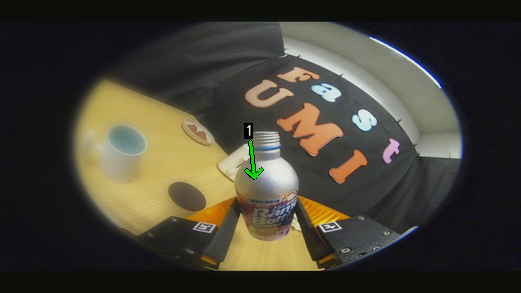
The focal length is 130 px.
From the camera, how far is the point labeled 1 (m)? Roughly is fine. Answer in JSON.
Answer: {"answer_m": 0.11}
